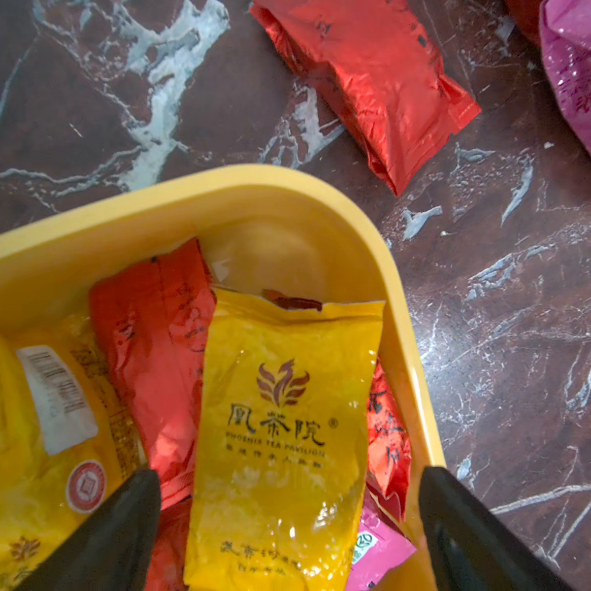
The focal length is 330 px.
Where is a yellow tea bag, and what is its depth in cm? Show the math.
Pixel: (287, 362)
Opposite edges: (198, 436), (367, 453)
Size in pixels = √((367 - 198)² + (453 - 436)²) = 170 px
Physical size ≈ 5.1 cm
Depth = focal length · physical size / size in pixels = 330 · 5.1 / 170 = 9.9 cm
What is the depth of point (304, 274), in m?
0.169
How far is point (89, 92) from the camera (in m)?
0.152
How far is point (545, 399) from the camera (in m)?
0.203
